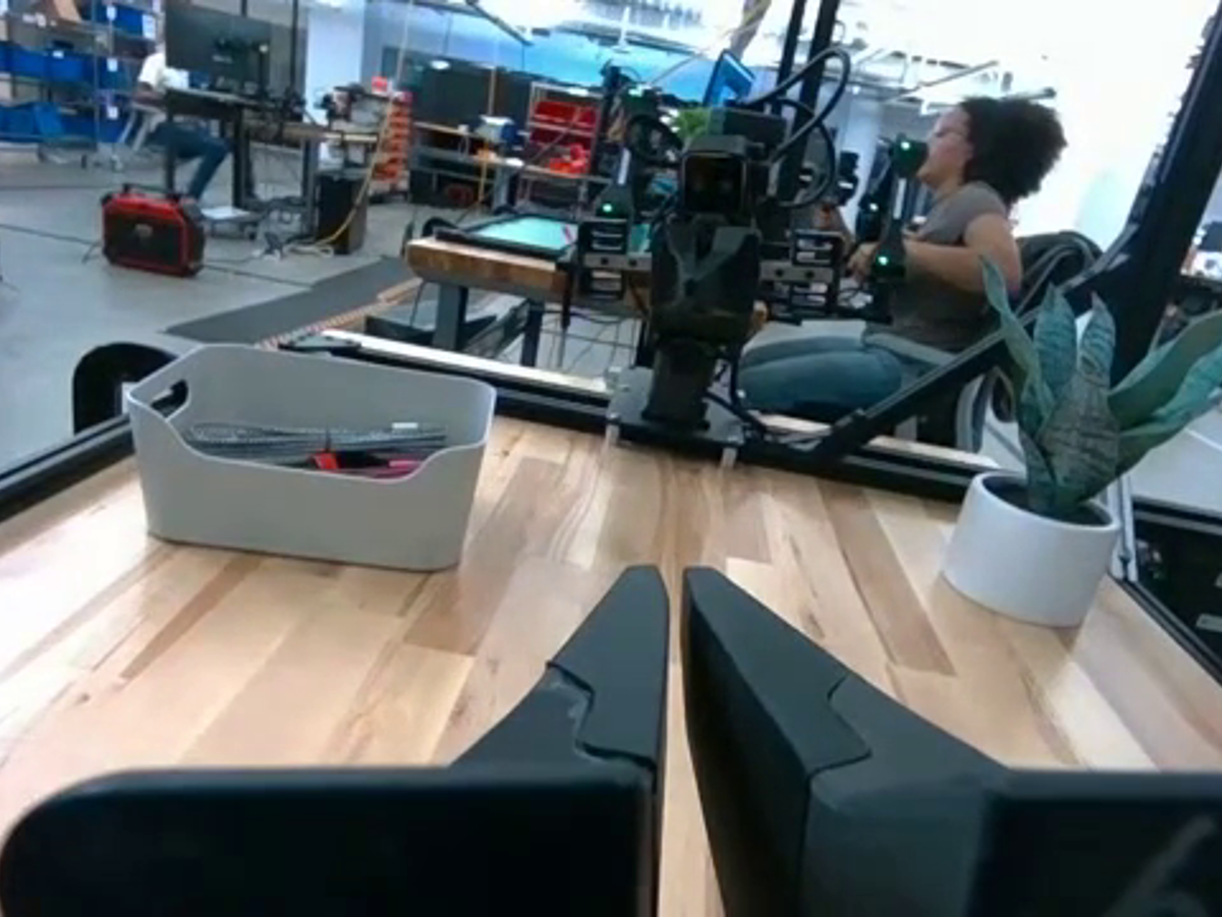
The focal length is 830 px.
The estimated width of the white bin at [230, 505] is 18.2cm.
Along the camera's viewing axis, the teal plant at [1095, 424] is 51.2cm out.
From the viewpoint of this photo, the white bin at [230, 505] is 44.9cm away.
